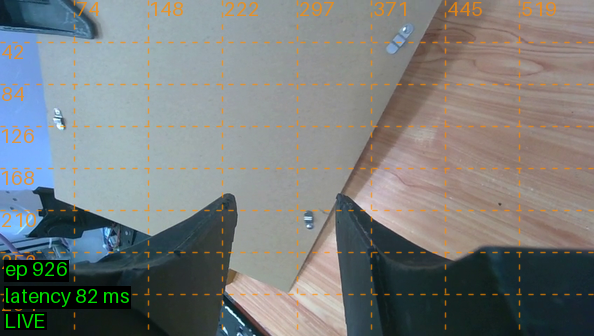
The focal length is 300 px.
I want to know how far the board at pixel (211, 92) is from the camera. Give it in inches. About 10.2 inches from the camera.
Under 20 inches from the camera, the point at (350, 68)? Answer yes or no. Yes.
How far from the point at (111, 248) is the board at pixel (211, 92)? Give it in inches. Roughly 23.5 inches.
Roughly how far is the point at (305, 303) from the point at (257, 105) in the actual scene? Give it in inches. Estimated: 9.2 inches.
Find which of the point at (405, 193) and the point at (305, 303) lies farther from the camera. The point at (305, 303).
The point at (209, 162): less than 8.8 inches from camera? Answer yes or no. No.
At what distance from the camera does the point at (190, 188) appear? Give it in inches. Approximately 12.3 inches.
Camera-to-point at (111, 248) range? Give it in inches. It's roughly 26.6 inches from the lens.
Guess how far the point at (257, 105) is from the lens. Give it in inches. The point at (257, 105) sits about 10.1 inches away.
